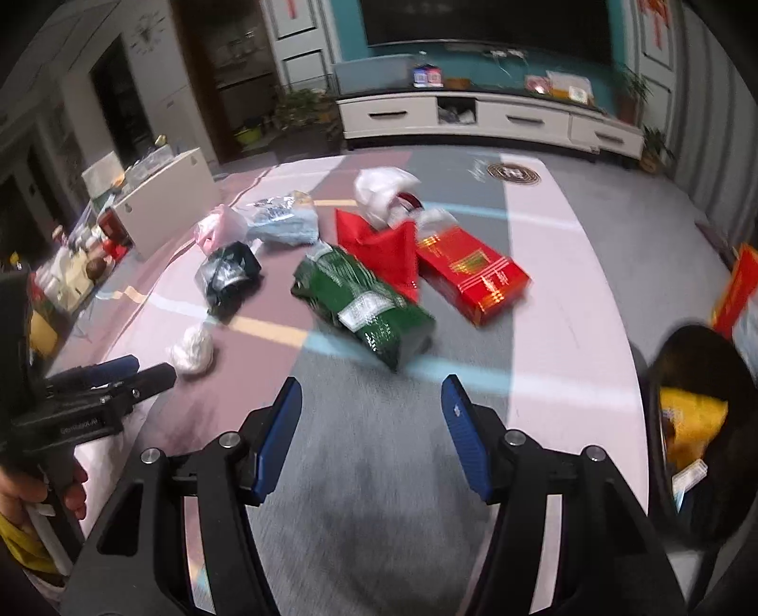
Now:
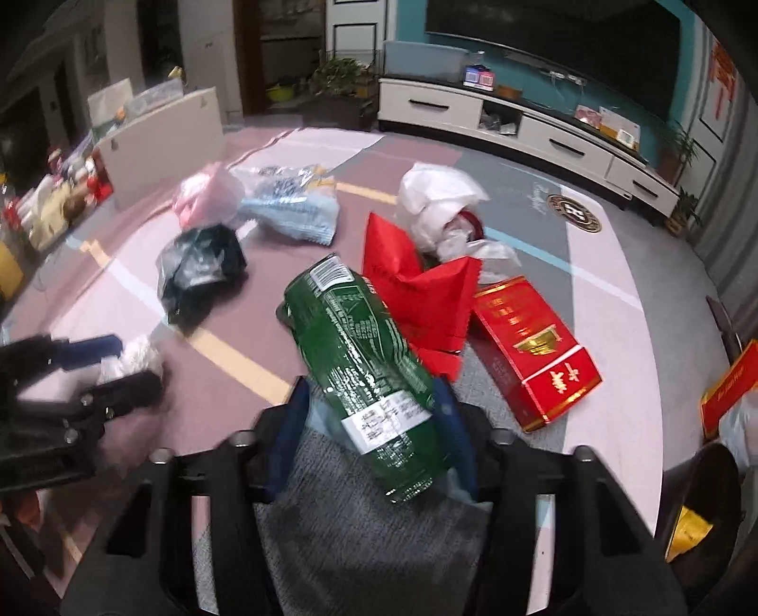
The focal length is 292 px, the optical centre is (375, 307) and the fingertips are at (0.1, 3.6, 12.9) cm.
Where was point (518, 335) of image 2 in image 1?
[451, 262]
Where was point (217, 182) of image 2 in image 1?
[226, 216]
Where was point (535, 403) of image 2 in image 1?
[475, 303]
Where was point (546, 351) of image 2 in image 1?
[476, 268]
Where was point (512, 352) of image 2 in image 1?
[450, 274]
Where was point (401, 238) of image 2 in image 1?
[358, 220]
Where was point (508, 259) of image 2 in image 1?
[445, 219]
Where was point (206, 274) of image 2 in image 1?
[234, 276]
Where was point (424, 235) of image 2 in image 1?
[376, 216]
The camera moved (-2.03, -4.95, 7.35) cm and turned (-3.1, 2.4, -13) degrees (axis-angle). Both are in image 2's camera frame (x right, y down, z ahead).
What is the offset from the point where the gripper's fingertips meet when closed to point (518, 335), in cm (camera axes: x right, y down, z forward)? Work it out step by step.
In image 1: (451, 262)
Lens distortion: small
Without the rotation = (451, 262) rotated by (3.1, -2.4, 13) degrees = (449, 263)
Shift in y = 263 − 335 = -72 px
Pixels from centre = 263 − 307 = -44 px
Depth = (focal length × move down − pixels from centre × move ahead) / shift = (292 × (-4.95) − (-44) × 7.35) / (-72) = (-1445.4 − (-323.4)) / (-72) = -1122 / (-72) = 15.6 cm
Right of the camera ≈ 8.3 cm
Down from the camera ≈ 1.6 cm
From the fingertips = (right, down, depth) − fingertips = (8.3, 1.6, 15.6) − (0.1, 3.6, 12.9) = (8.2, -2.0, 2.7) cm
Between the fingers? no
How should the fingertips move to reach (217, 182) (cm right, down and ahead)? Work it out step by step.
In image 1: (226, 216)
Lens distortion: large, but it mostly cancels out here
Without the rotation = (226, 216) rotated by (3.1, -2.4, 13) degrees = (234, 162)
Shift in y = 162 − 182 = -20 px
Pixels from centre = 162 − 307 = -145 px
Depth = (focal length × move down − pixels from centre × move ahead) / shift = (292 × (-4.95) − (-145) × 7.35) / (-20) = (-1445.4 − (-1065.75)) / (-20) = -379.65 / (-20) = 19.0 cm
Right of the camera ≈ -12.5 cm
Down from the camera ≈ -9.9 cm
From the fingertips = (right, down, depth) − fingertips = (-12.5, -9.9, 19.0) − (0.1, 3.6, 12.9) = (-12.6, -13.5, 6.1) cm
Between the fingers? no
